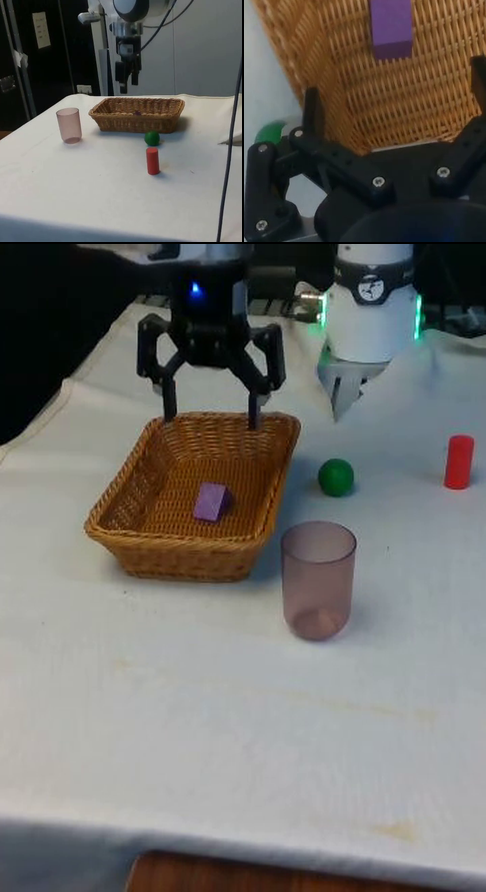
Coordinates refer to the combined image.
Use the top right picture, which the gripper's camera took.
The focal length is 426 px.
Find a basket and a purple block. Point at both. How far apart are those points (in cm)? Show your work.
Basket: pixel (317, 46), depth: about 34.1 cm
Purple block: pixel (391, 23), depth: about 32.0 cm
Offset in the image plane: about 5.7 cm
Depth offset = 34.1 - 32.0 = 2.1 cm
Distance = sqrt(offset in the image plane^2 + depth offset^2) = sqrt(5.7^2 + 2.1^2) = 6.1 cm
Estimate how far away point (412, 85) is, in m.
0.378
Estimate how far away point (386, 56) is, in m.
0.349
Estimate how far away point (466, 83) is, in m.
0.379
